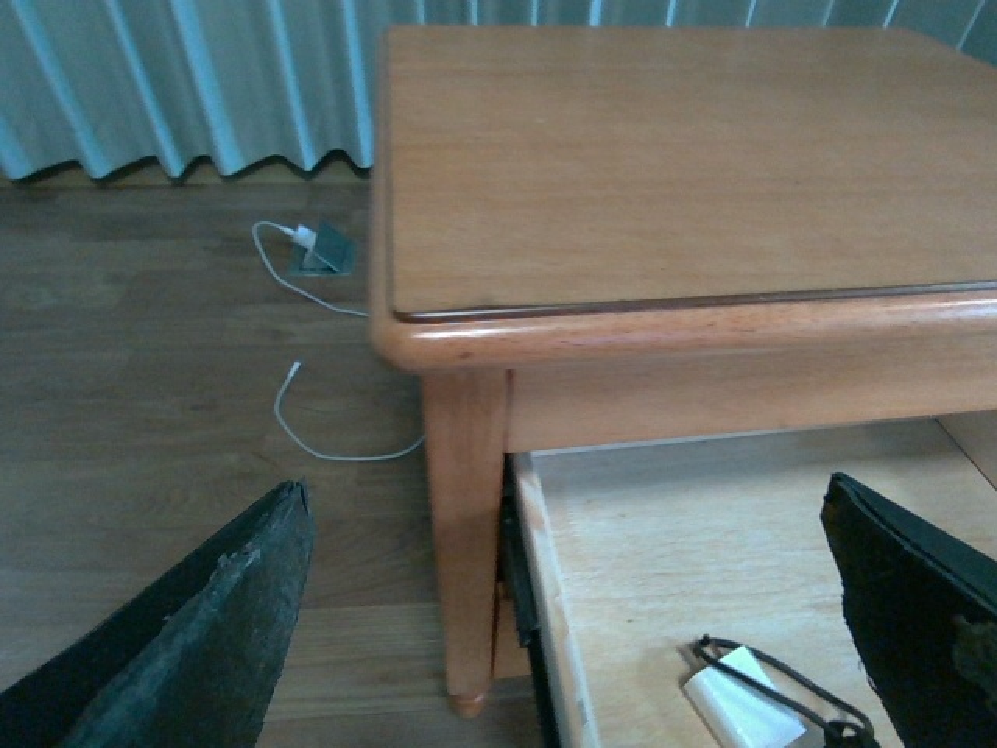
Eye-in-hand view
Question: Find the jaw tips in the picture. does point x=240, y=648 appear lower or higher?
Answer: Lower

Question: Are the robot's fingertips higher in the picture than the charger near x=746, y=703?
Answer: Yes

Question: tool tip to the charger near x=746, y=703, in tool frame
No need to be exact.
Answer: Right 5in, down 9in and forward 4in

